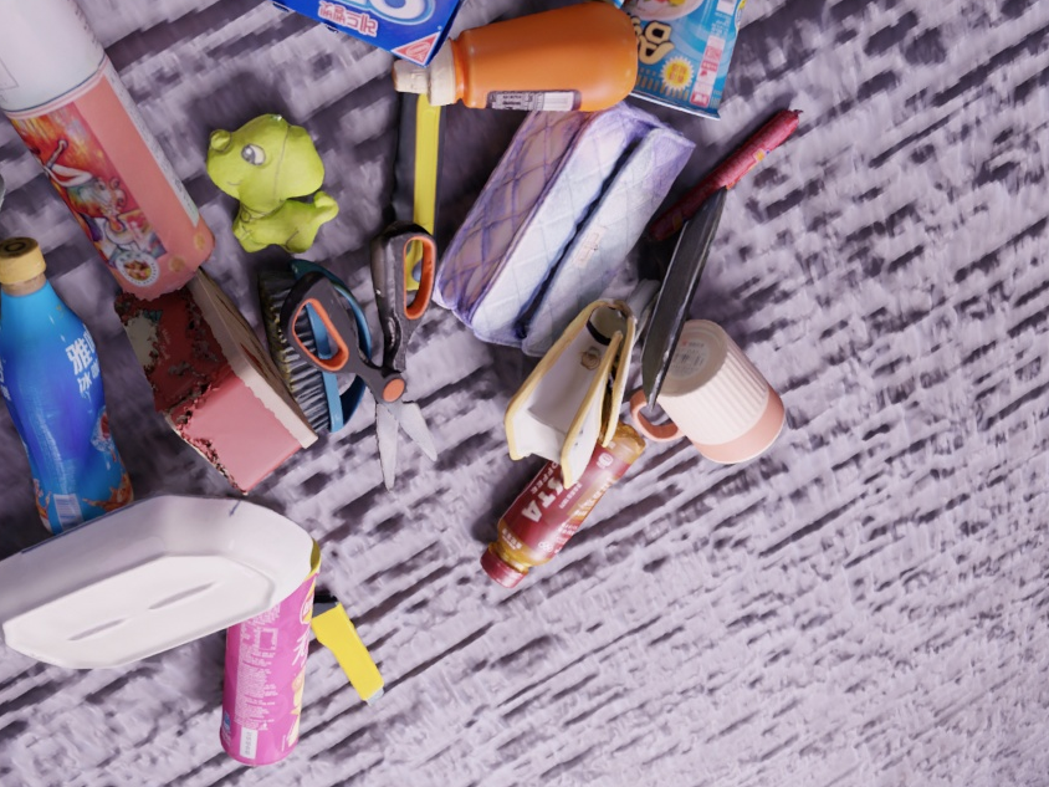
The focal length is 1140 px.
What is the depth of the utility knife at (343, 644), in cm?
101.8
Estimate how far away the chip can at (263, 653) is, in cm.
94.1
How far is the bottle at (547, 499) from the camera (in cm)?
98.2
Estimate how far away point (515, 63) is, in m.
0.677
